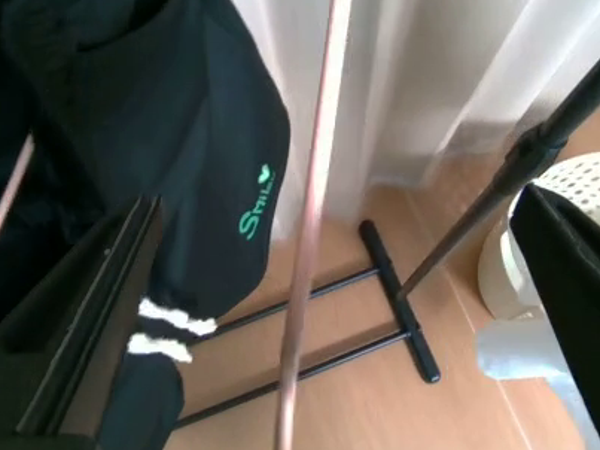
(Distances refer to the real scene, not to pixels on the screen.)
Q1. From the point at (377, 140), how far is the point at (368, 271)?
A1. From the point at (377, 140) to the point at (368, 271) it is 37.0 centimetres.

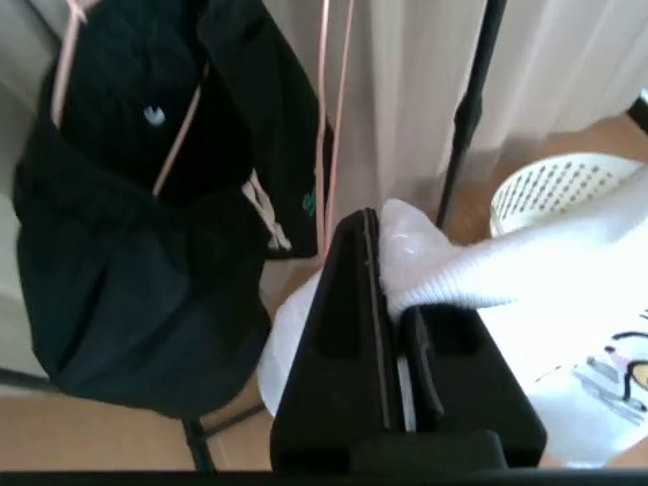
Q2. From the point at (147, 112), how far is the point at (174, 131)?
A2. From the point at (147, 112) to the point at (174, 131) it is 2.8 centimetres.

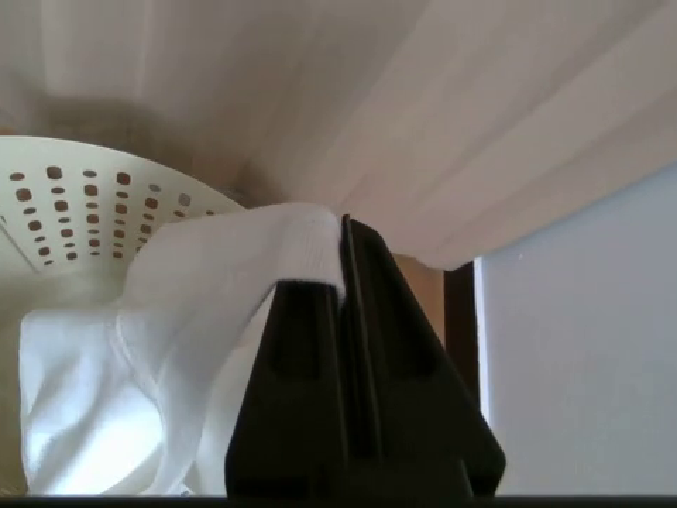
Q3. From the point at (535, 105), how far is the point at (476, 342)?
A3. From the point at (535, 105) to the point at (476, 342) it is 50.7 centimetres.

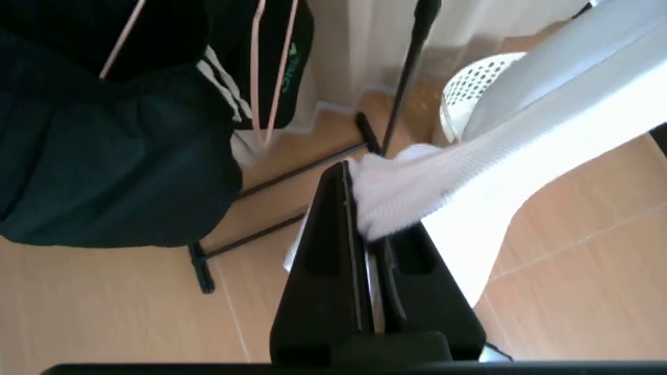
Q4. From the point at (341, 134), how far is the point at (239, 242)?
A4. From the point at (341, 134) to the point at (239, 242) it is 56.5 centimetres.

